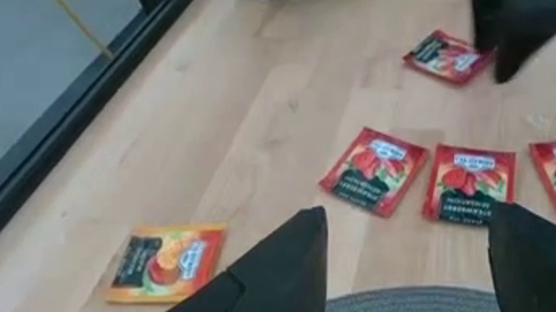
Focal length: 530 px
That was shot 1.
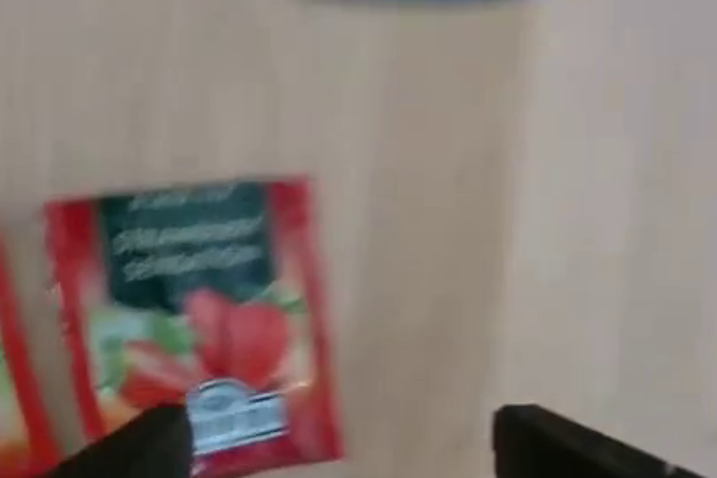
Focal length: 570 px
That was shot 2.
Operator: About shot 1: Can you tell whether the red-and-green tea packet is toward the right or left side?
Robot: Right.
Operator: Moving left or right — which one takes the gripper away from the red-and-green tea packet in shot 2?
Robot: Right.
